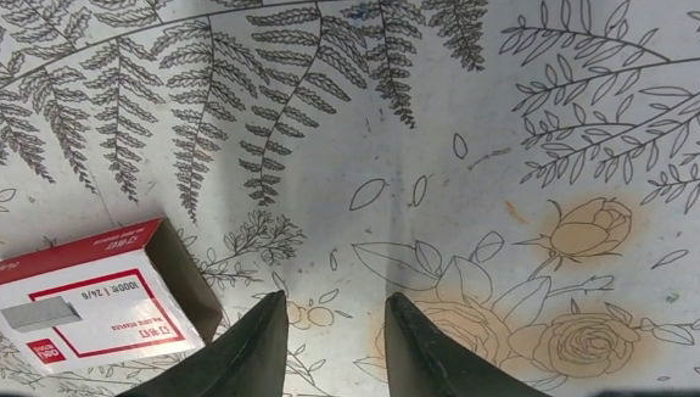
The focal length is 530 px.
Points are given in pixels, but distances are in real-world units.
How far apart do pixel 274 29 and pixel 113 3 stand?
3.8 cm

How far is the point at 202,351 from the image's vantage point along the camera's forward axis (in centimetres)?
9.6

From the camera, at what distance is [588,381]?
0.514 feet

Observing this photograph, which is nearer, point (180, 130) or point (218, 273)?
point (180, 130)

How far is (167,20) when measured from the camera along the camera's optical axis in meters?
0.12

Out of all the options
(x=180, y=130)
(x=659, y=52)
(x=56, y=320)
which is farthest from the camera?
(x=56, y=320)

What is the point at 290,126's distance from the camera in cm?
13.0

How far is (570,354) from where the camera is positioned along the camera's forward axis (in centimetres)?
15.2

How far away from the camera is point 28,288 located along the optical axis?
0.497 feet

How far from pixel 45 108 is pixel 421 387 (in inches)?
4.73

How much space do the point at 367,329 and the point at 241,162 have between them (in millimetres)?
64

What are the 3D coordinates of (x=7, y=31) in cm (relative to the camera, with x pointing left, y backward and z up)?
(8.4, -12.9, 4.1)

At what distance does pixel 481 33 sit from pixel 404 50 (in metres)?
0.02

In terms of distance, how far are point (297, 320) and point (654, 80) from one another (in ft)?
0.37

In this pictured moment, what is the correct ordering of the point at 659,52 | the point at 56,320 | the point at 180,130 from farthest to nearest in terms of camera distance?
the point at 56,320, the point at 180,130, the point at 659,52

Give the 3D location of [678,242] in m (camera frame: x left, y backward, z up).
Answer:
(-0.080, -0.129, -0.011)

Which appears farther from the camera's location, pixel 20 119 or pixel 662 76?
pixel 20 119

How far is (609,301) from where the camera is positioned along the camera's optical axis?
0.14 meters

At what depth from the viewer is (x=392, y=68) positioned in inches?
4.69

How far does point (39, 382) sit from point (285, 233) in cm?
13.7

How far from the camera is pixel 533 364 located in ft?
0.51

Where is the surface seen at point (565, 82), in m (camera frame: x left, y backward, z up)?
(-0.046, -0.115, 0.024)

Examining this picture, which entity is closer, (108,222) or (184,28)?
(184,28)
